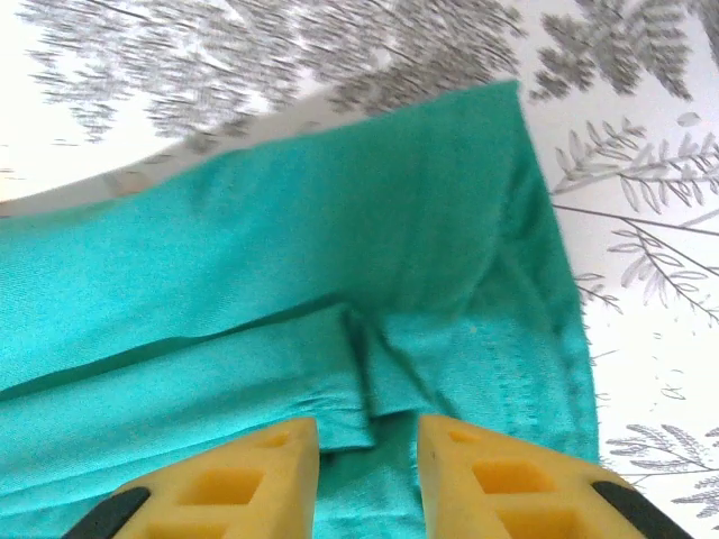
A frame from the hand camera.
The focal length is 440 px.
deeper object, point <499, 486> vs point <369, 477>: point <369, 477>
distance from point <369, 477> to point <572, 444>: 5.9 centimeters
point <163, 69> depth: 12.6 centimeters
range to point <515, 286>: 12.0 centimeters
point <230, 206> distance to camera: 12.0 centimeters
